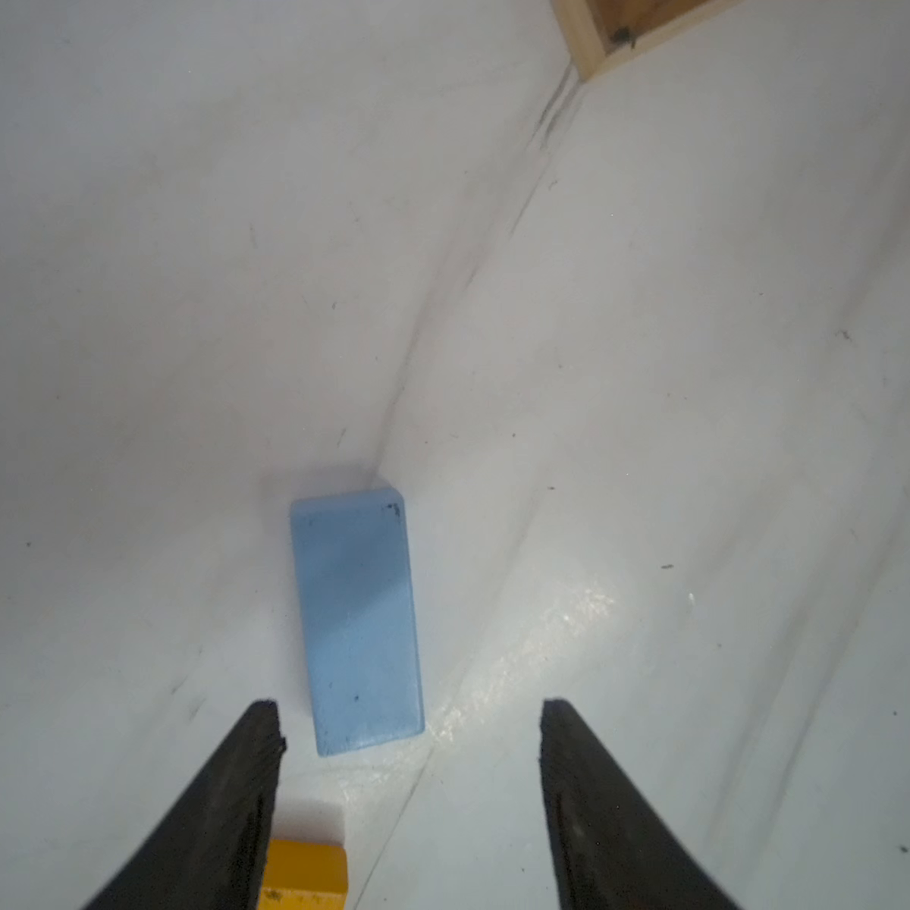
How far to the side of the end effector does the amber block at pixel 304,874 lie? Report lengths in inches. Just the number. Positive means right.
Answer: -1.1
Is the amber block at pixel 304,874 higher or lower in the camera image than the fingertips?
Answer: lower
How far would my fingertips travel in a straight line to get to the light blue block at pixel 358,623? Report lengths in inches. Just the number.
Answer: 1.4
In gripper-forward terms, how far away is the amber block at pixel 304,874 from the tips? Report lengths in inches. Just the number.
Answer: 0.4
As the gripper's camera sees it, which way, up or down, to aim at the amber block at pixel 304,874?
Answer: down
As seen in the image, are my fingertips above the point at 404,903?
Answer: yes
